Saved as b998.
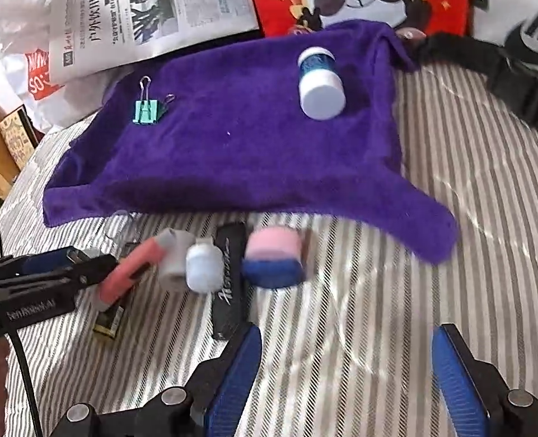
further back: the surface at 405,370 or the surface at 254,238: The surface at 254,238
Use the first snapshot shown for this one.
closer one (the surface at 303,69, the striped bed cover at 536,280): The striped bed cover at 536,280
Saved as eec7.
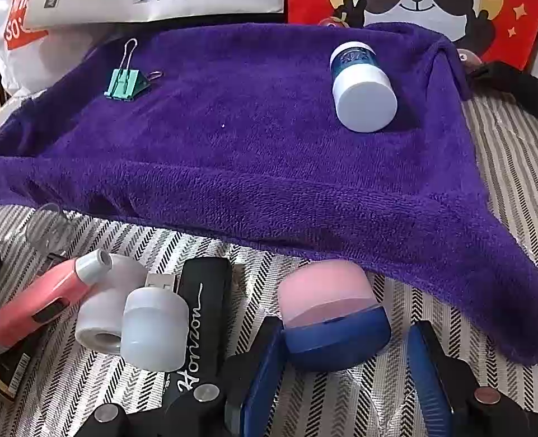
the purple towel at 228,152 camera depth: 8 inches
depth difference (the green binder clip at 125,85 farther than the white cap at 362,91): 4 inches
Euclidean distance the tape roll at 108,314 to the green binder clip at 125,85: 9 inches
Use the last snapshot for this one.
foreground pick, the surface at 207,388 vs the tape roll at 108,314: The surface at 207,388
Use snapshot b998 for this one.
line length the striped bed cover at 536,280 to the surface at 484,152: 4 inches
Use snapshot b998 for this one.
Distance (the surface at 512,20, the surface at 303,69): 8 inches
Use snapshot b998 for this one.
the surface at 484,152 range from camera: 9 inches
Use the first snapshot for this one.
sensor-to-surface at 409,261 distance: 7 inches
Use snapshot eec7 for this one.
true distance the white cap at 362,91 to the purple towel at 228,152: 3 inches
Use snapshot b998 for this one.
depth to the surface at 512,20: 9 inches
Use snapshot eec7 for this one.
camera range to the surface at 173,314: 4 inches
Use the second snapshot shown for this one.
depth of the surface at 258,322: 5 inches
